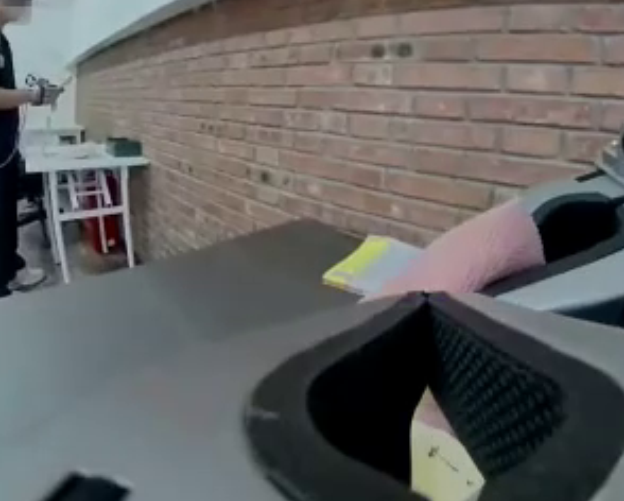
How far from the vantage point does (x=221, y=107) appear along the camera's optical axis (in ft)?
3.616

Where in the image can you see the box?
(442,463)

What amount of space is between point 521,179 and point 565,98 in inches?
6.83

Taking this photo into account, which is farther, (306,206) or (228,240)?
(306,206)

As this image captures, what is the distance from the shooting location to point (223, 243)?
2.562 feet

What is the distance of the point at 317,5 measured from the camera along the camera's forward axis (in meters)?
0.691

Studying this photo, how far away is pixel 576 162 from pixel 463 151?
219mm

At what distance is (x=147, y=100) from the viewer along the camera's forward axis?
1628 millimetres

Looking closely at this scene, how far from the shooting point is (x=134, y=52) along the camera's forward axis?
171.7 cm

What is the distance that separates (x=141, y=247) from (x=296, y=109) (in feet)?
5.609

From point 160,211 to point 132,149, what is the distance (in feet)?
1.334

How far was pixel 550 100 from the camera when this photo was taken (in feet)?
1.331

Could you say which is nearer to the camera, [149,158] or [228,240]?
[228,240]

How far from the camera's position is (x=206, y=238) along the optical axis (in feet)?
4.589

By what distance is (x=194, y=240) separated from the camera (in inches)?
58.74

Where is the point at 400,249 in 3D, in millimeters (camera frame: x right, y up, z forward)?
(182, -3, 679)

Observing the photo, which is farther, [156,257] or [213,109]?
[156,257]

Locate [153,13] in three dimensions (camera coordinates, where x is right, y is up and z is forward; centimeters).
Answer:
(-79.5, 96.5, 120.4)
